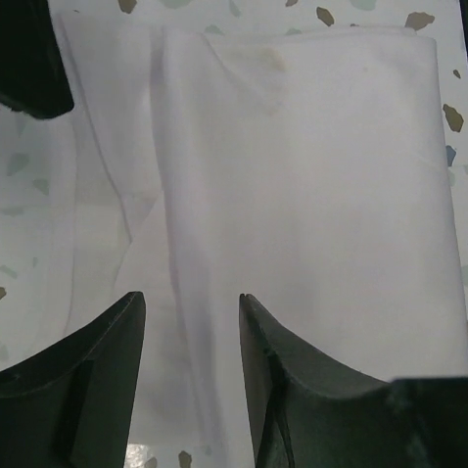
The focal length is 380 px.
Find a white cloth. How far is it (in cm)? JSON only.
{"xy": [300, 149], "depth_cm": 22.9}
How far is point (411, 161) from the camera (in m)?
0.236
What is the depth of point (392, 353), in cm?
21.9
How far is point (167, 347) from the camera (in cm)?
21.7
